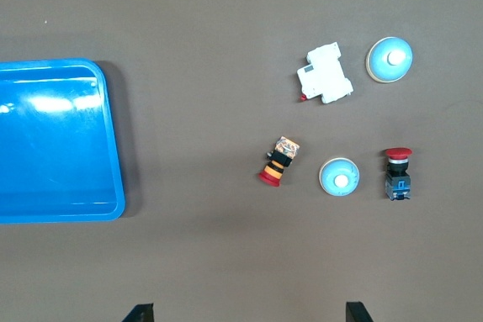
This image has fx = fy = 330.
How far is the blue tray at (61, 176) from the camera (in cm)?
54.5
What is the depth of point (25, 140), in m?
0.559
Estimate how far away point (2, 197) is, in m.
0.592
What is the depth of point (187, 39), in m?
0.502
